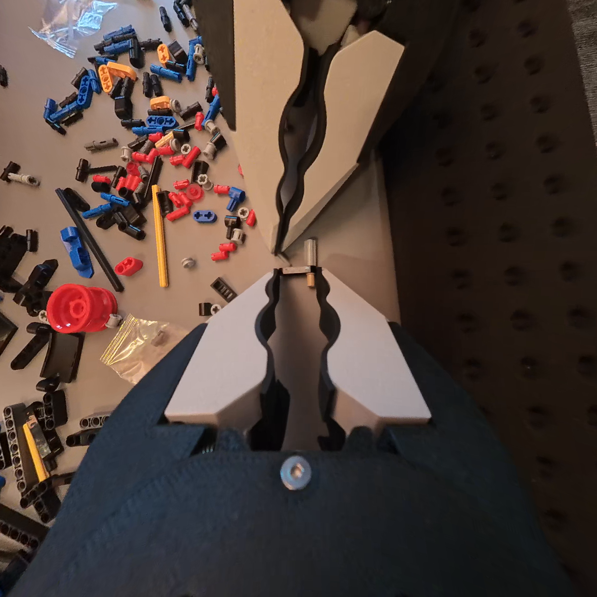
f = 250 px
Q1. Could you estimate how far the spot at 211,37 is from the camera, in cm? A rough figure will do. Number only.
A1. 9

Q2. Could you estimate how far the spot at 265,70 is from the camera, in cm? A rough figure will do. Number only.
A2. 9

Q3. Could you estimate how far the spot at 579,381 is from the camera, in cm? A rough figure will do. Number only.
A3. 11

Q4. Could you estimate how far the spot at 401,83 is from the camera, in cm? A rough figure will do. Number only.
A4. 10

Q5. Could you estimate how far the spot at 76,205 is from the camera, in cm? A rough figure will do. Number only.
A5. 18

Q6. Could you estimate how far the spot at 530,165 is from the camera, in cm? A rough figure will do. Number only.
A6. 12

